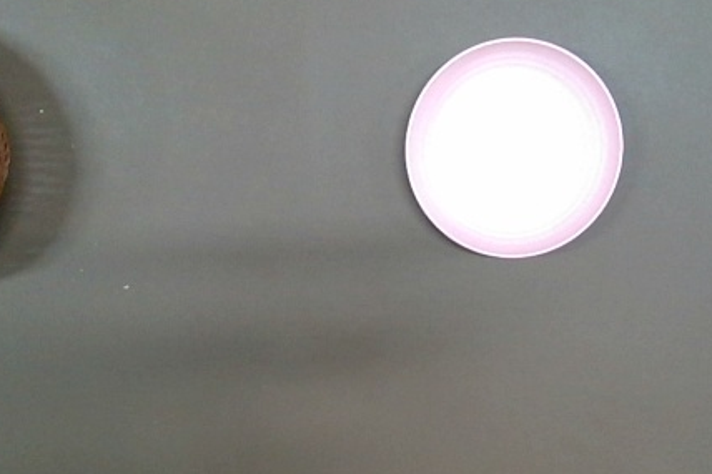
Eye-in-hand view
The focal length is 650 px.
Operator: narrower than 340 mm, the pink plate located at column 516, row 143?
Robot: yep
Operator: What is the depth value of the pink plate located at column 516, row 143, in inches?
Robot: about 23.3 in
